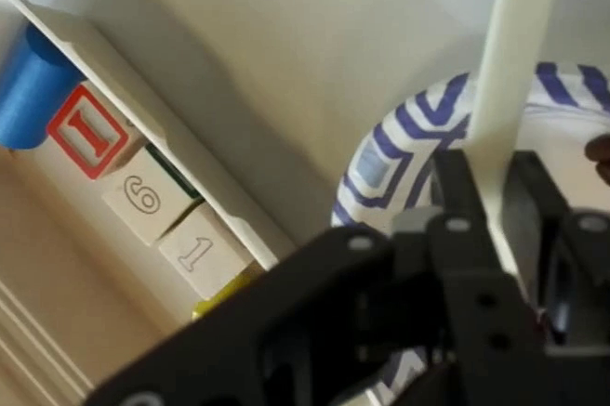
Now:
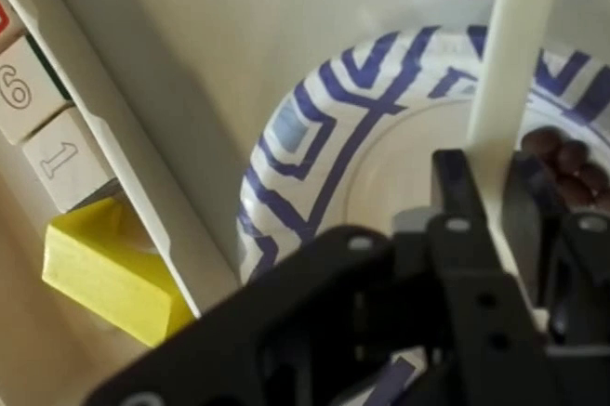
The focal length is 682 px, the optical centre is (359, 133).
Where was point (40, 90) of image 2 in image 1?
[168, 194]
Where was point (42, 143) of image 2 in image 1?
[177, 241]
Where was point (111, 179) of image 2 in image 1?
[249, 264]
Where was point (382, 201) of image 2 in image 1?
hidden
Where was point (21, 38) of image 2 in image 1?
[142, 149]
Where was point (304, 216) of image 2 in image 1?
hidden
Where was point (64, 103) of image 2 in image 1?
[192, 202]
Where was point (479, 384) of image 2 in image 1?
on the gripper
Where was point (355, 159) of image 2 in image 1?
hidden
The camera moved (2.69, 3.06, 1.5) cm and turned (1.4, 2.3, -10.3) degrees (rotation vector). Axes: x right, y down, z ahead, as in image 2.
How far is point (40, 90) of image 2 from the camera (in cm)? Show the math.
Same point in image 1: (168, 194)
Lens distortion: small
With the camera's turn undone = (168, 194) rotated by (-1.4, -2.3, 10.3) degrees = (128, 173)
Parallax in x = 128 - 40 = 88 px
Pixels from centre = 128 - 359 = -231 px
Depth = (focal length * move right - pixels from centre * move ahead) / parallax = (682 * 2.69 - (-231) * 1.5) / 88 = (1834.58 - (-346.5)) / 88 = 2181.08 / 88 = 24.8 cm
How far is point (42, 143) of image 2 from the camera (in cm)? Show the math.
Same point in image 1: (177, 241)
Lens distortion: small
With the camera's turn undone = (177, 241) rotated by (-1.4, -2.3, 10.3) degrees = (129, 222)
Parallax in x = 129 - 42 = 87 px
Pixels from centre = 129 - 359 = -230 px
Depth = (focal length * move right - pixels from centre * move ahead) / parallax = (682 * 2.69 - (-230) * 1.5) / 87 = (1834.58 - (-345)) / 87 = 2179.58 / 87 = 25.1 cm
